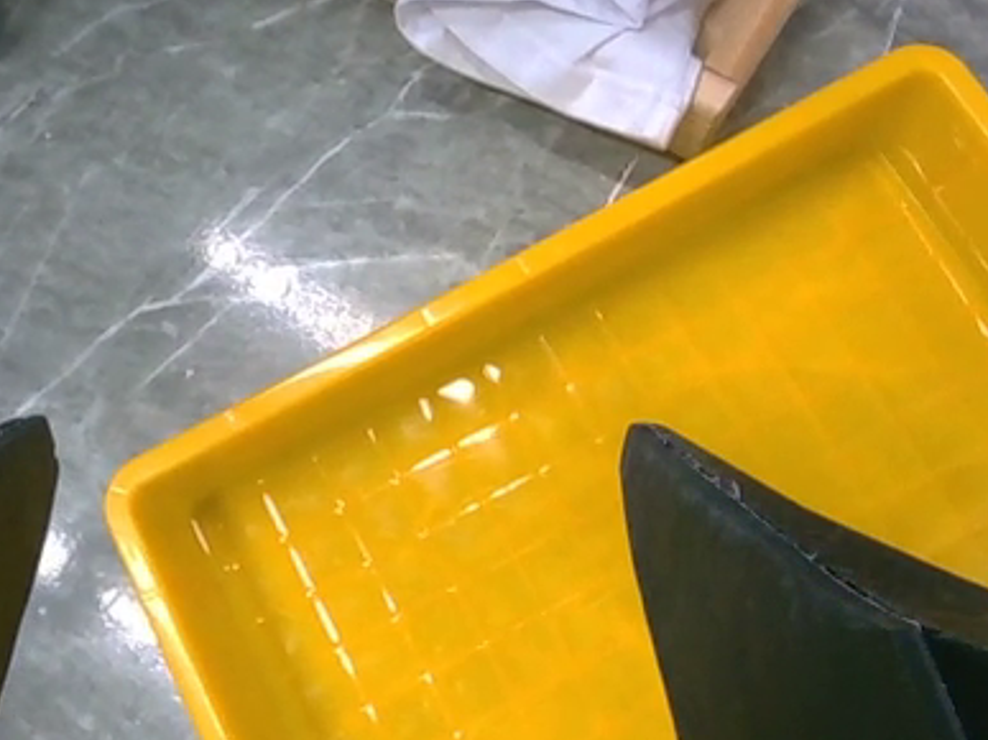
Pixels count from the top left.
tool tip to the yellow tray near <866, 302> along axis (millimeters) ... 196
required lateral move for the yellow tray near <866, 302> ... right
